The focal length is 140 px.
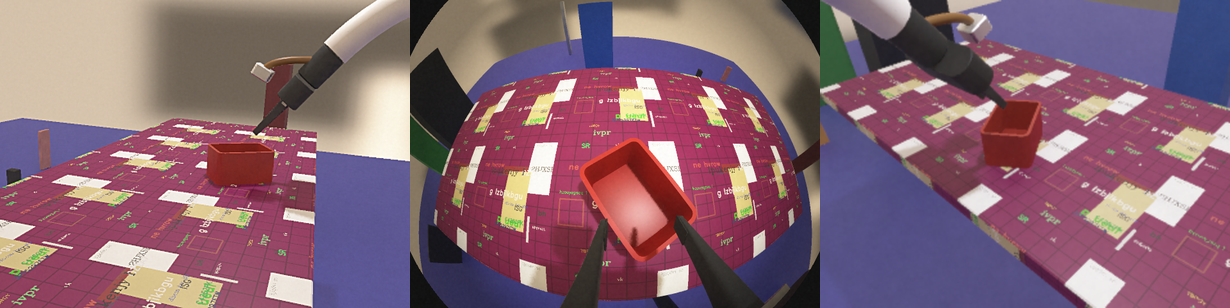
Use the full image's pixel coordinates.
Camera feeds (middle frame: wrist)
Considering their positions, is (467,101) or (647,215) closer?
(647,215)

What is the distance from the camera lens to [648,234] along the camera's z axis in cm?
17.9

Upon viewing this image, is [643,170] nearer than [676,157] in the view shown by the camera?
Yes

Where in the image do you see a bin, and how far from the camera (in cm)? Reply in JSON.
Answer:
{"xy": [636, 198], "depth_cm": 20.6}

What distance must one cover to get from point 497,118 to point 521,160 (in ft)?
0.665

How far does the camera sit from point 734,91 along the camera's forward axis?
14.72 inches

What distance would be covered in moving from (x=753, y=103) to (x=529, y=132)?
0.781m

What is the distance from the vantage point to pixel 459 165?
227 mm

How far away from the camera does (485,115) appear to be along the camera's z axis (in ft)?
1.027

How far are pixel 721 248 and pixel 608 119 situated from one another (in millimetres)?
334

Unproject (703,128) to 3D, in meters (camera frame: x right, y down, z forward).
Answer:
(0.203, -0.058, 0.276)

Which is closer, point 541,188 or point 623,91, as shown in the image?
point 541,188

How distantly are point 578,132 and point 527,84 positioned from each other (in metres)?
0.310

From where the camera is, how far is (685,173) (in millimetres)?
227

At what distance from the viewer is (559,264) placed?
156 mm

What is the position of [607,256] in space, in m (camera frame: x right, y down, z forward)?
(-0.011, 0.147, 0.167)

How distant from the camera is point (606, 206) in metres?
0.200

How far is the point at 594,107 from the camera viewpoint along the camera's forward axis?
300 mm
